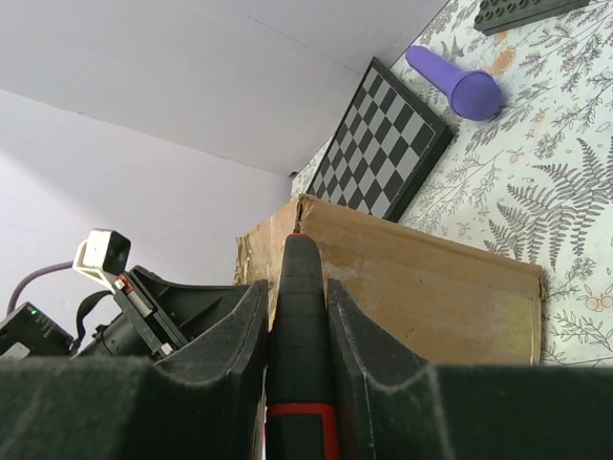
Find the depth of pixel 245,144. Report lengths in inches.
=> Around 39.0 in
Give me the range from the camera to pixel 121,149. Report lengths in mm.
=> Around 937 mm
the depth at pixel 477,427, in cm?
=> Around 3.2 cm
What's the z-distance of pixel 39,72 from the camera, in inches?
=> Around 32.3 in
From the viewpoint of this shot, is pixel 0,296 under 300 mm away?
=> No
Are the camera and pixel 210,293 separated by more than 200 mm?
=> Yes
